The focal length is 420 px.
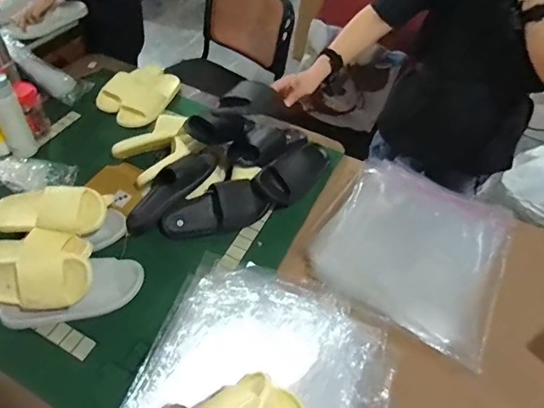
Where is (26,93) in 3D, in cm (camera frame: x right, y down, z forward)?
(-60.8, -27.4, 99.1)

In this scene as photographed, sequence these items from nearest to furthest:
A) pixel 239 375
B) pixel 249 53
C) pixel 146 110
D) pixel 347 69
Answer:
pixel 239 375 → pixel 146 110 → pixel 347 69 → pixel 249 53

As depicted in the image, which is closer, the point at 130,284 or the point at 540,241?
the point at 130,284

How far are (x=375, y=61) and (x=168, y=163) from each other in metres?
0.840

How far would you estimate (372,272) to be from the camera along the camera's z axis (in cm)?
88.0

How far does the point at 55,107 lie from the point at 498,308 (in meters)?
1.256

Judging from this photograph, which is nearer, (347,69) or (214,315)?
(214,315)

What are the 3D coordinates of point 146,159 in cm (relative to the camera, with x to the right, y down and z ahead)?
(-32.7, -11.4, 105.7)

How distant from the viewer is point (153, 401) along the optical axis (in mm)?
673

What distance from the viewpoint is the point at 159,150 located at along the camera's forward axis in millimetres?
1057

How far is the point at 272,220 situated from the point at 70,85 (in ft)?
2.436

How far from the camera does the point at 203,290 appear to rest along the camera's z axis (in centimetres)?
77.8

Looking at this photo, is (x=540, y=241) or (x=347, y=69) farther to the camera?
(x=347, y=69)

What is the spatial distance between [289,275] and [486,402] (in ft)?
1.561

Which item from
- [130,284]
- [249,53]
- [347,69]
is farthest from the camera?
[249,53]

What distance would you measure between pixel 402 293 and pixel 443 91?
19.99 inches

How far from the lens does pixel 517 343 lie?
0.876 metres

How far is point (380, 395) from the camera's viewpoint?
0.702 metres

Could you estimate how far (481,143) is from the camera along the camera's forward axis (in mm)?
1013

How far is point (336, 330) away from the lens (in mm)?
777

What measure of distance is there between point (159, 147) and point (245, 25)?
0.881 meters

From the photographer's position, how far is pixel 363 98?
1.499 m

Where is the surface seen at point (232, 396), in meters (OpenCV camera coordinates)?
(-0.061, 0.298, 0.640)
